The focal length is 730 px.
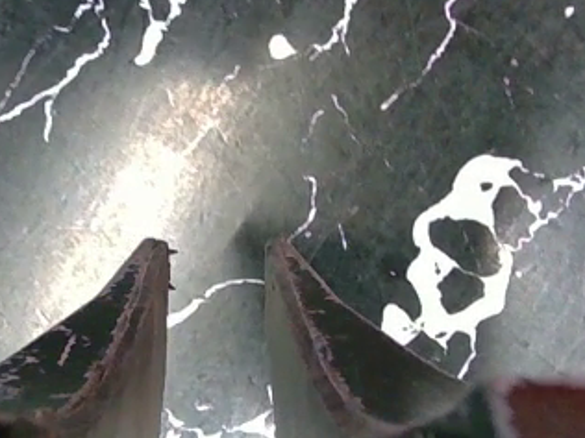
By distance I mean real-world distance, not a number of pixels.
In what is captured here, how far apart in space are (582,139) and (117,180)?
0.356 ft

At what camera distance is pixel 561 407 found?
1.40 inches

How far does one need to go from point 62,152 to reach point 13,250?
0.03 metres

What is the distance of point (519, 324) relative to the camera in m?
0.17

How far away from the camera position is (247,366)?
17.9 cm

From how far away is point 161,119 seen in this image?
0.18 m

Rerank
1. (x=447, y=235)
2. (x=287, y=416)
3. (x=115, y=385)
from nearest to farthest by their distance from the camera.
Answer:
(x=115, y=385), (x=287, y=416), (x=447, y=235)

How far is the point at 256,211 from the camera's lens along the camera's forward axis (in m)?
0.17

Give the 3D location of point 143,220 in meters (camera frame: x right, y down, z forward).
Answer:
(-0.037, 0.000, 0.180)

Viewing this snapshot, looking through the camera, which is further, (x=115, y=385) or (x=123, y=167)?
(x=123, y=167)

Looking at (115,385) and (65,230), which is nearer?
(115,385)

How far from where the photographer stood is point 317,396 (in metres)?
0.07

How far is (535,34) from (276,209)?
70mm

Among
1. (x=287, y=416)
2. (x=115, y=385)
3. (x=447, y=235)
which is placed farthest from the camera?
(x=447, y=235)

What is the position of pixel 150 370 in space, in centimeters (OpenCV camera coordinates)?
(-2.2, 2.3, 11.1)

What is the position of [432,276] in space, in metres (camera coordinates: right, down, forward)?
(0.031, 0.013, 0.170)

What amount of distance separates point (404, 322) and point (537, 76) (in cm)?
6.3

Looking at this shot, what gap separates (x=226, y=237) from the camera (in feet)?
0.58

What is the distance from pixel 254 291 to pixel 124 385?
3.69 inches

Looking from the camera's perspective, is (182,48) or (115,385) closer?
(115,385)

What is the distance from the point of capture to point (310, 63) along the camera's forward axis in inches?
6.69

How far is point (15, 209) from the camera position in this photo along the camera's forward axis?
185 millimetres
